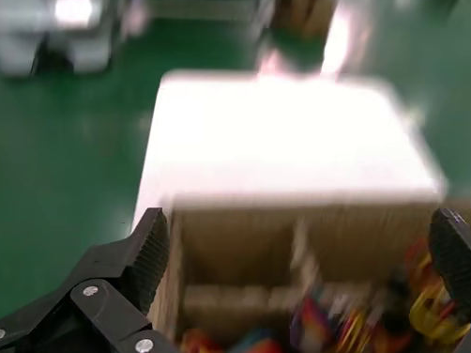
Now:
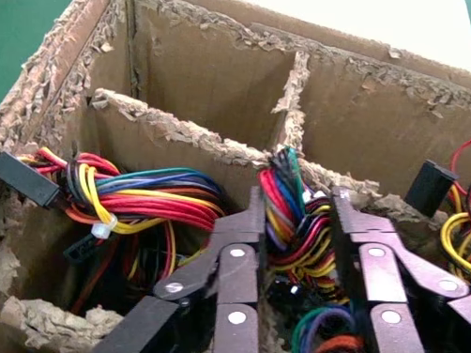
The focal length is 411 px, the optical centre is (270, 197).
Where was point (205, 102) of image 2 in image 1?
[238, 265]
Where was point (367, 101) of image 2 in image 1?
[344, 232]
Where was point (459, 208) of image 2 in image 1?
[423, 290]
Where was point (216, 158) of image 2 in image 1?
[269, 308]
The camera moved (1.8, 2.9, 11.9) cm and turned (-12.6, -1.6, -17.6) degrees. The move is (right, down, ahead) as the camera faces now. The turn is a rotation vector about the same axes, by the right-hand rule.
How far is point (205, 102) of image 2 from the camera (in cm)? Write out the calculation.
In image 1: (238, 265)
Lens distortion: small
With the camera's turn undone = (238, 265) rotated by (12.6, 1.6, 17.6) degrees = (245, 164)
Shift in y = 164 - 102 = 62 px
Pixels from centre = 164 - 197 = -33 px
Depth = (focal length * move down - pixels from centre * move ahead) / shift = (411 * 2.9 - (-33) * 11.9) / 62 = (1191.9 - (-392.7)) / 62 = 1584.6 / 62 = 25.6 cm
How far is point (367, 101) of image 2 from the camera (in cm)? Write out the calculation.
In image 1: (344, 232)
Lens distortion: small
With the camera's turn undone = (344, 232) rotated by (12.6, 1.6, 17.6) degrees = (355, 165)
Shift in y = 165 - 101 = 64 px
Pixels from centre = 165 - 197 = -32 px
Depth = (focal length * move down - pixels from centre * move ahead) / shift = (411 * 2.9 - (-32) * 11.9) / 64 = (1191.9 - (-380.8)) / 64 = 1572.7 / 64 = 24.6 cm
